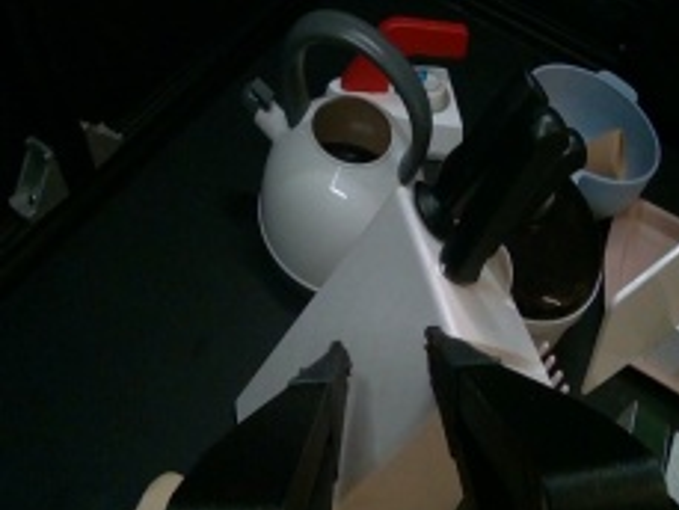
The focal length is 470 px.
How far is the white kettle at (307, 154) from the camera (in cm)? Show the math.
Physical size: about 12.7 cm
Edge pixels: (259, 211), (396, 51)
Size in pixels = sqrt((396 - 259)^2 + (211 - 51)^2) = 211 px
Distance = focal length * physical size / size in pixels = 470 * 12.7 / 211 = 28.3 cm
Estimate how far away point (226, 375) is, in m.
0.289
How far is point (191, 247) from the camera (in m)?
0.329
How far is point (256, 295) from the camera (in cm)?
31.9
